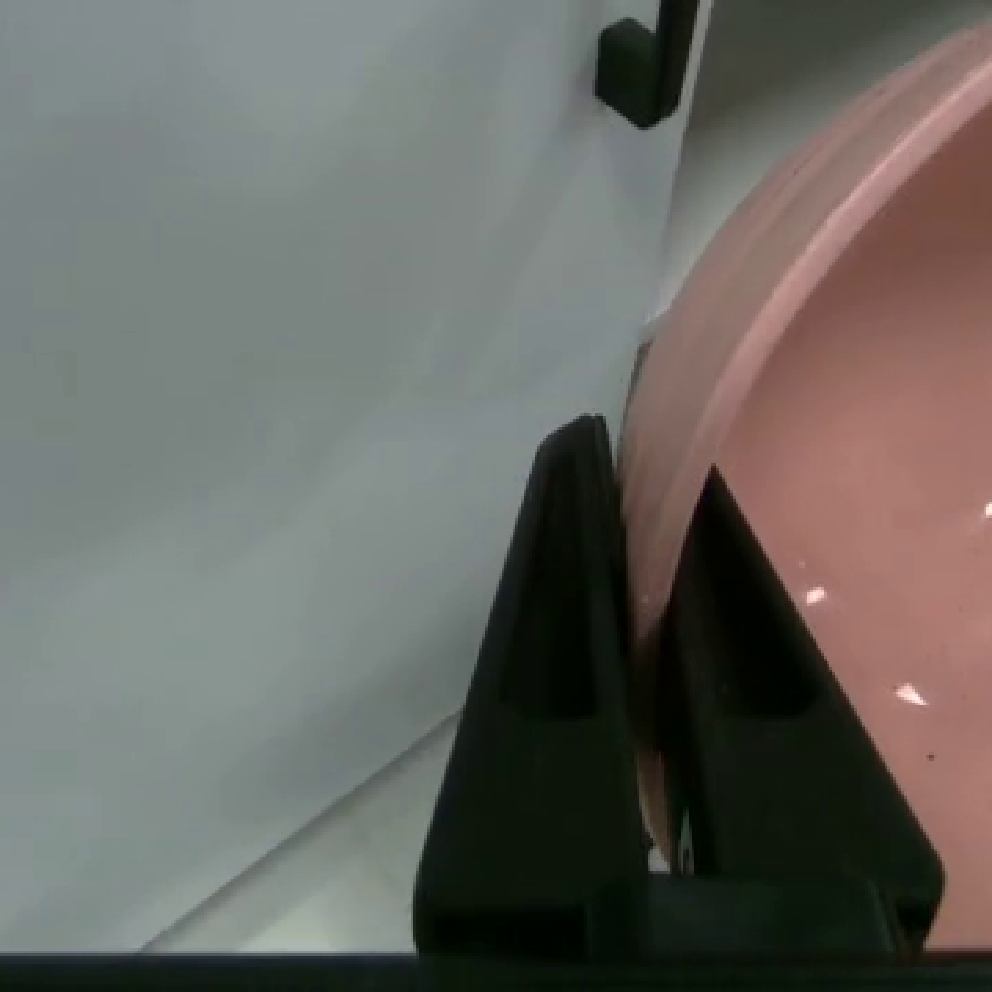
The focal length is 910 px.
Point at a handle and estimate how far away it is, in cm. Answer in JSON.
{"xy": [646, 56], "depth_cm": 22.6}
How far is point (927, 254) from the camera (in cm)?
14.1
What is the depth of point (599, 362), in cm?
36.7
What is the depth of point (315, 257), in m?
0.216
